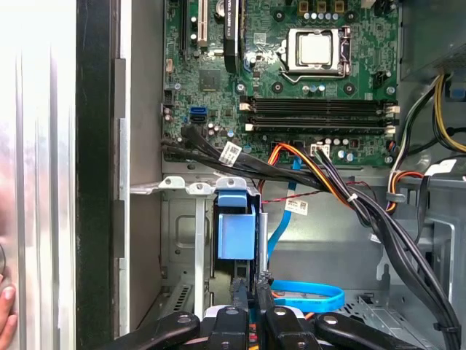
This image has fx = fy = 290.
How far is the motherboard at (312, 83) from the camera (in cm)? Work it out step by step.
Actual size ≈ 24.3 cm
Opposite edges: (164, 83), (396, 83)
Size in pixels = 396 - 164 = 232 px
Depth = focal length * actual size / size in pixels = 290 * 24.3 / 232 = 30.4 cm
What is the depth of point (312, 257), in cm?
32.4
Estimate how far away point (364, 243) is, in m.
0.323
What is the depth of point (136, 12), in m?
0.231
